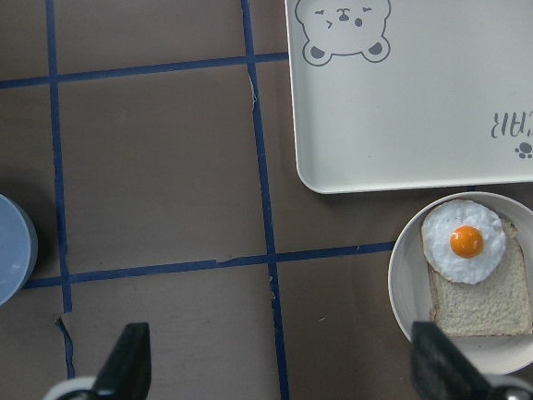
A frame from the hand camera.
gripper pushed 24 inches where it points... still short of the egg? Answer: no
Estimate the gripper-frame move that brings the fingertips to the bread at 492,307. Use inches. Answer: right: 10.3 inches, down: 4.5 inches and forward: 11.7 inches
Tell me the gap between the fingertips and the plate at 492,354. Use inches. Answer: 16.9 inches
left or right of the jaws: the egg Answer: right
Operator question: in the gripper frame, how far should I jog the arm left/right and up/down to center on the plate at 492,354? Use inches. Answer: right: 10.4 inches and down: 6.6 inches
